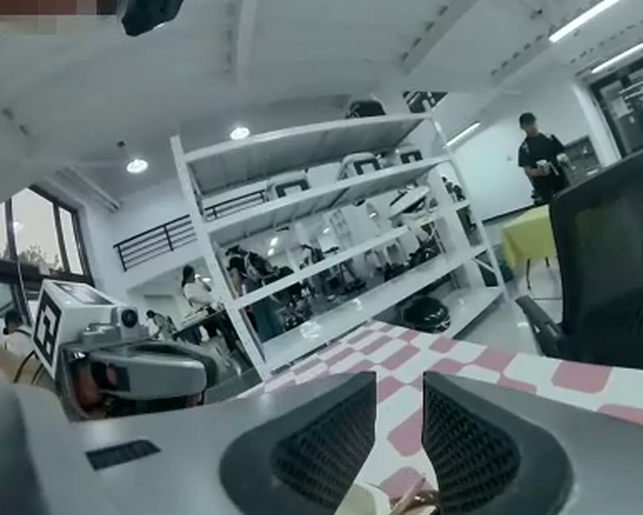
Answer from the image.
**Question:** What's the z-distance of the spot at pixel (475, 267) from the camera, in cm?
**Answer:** about 231.6 cm

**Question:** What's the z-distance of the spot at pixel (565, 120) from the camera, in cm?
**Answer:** about 292.0 cm

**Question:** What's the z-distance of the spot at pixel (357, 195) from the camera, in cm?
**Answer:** about 207.9 cm

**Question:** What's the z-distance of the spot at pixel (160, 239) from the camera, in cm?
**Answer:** about 722.8 cm

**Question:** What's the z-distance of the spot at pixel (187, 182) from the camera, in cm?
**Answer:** about 136.3 cm

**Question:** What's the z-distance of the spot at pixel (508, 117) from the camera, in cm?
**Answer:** about 393.8 cm

